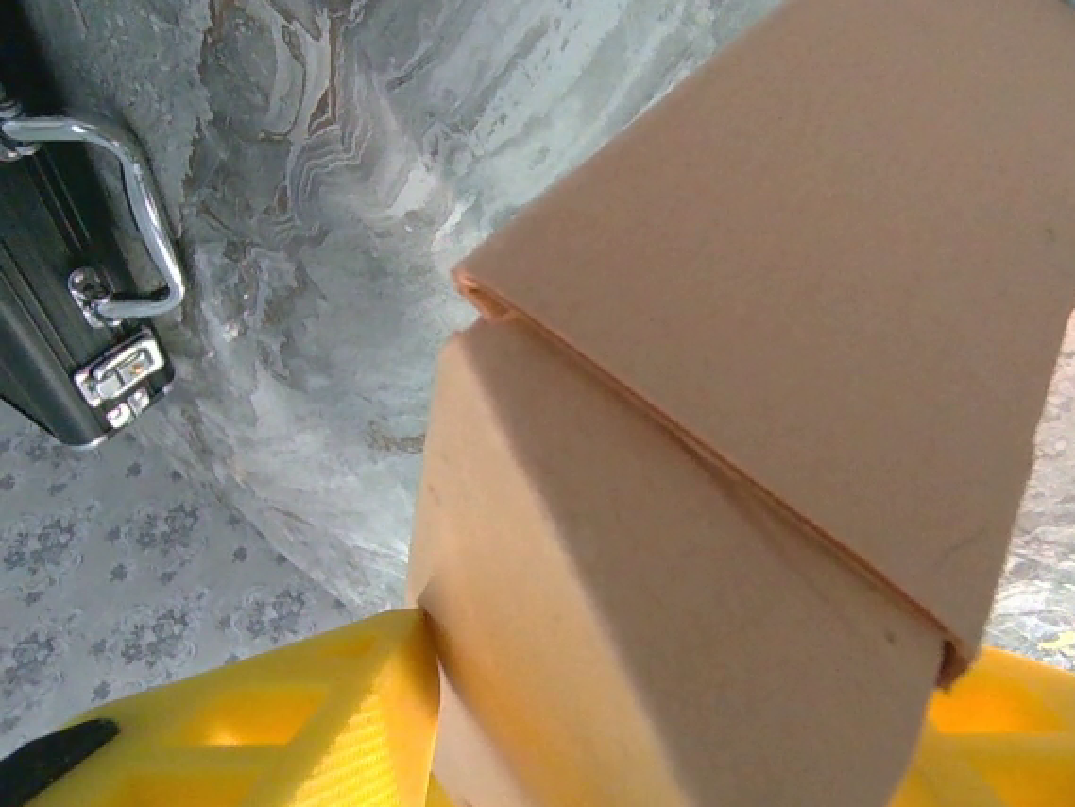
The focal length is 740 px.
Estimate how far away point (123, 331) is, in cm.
35.0
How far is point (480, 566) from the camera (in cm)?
7.3
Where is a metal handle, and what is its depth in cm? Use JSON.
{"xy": [102, 307], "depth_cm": 31.9}
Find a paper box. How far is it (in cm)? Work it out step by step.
Pixel: (737, 411)
Opposite edges: (477, 303), (1030, 452)
Span in the image = sqrt((1030 - 477)^2 + (452 - 303)^2) = 573 px
True span ≈ 5.3 cm
Distance = focal length * true span / span in the image = 740 * 5.3 / 573 = 6.8 cm
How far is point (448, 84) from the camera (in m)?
0.17
